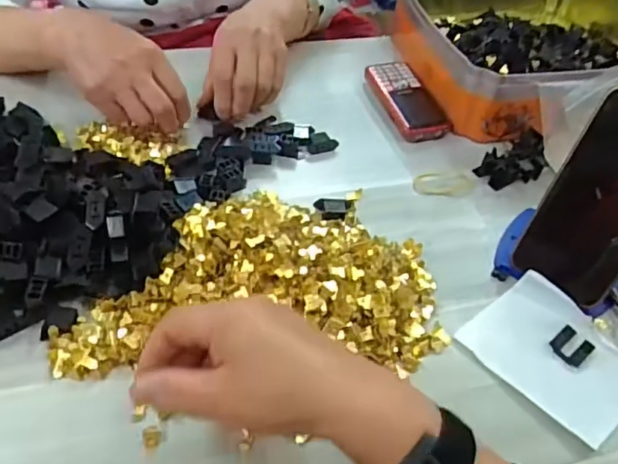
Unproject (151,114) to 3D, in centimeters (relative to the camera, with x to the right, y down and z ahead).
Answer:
(-14.1, -10.5, 51.1)

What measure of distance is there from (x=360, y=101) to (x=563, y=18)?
355 mm

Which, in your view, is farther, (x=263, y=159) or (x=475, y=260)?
(x=263, y=159)

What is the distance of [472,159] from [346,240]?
0.199 m

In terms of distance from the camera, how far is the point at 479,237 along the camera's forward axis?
50.3cm

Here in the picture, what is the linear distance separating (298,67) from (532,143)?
26.6 centimetres

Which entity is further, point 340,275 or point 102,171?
point 102,171

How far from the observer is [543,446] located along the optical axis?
371 mm

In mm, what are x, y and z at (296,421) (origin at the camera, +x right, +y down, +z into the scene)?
(-6, 96, 290)

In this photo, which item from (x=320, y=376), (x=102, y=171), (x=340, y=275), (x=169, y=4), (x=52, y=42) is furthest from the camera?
(x=169, y=4)

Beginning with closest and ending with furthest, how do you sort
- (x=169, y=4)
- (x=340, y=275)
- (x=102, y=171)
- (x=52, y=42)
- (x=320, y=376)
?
(x=320, y=376) → (x=340, y=275) → (x=102, y=171) → (x=52, y=42) → (x=169, y=4)

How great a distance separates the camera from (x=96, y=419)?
1.168 feet

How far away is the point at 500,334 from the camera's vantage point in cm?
42.9

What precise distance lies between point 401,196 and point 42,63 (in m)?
0.370

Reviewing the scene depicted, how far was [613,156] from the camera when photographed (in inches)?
16.42

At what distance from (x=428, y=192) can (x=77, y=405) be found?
0.347m

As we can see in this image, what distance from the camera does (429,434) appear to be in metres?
0.280

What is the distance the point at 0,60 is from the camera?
1.858 feet

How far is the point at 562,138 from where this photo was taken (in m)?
0.528

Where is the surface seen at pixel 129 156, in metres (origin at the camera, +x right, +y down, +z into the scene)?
(-0.164, -0.069, 0.521)

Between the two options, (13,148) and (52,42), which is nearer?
(13,148)

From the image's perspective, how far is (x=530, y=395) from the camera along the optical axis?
399 millimetres
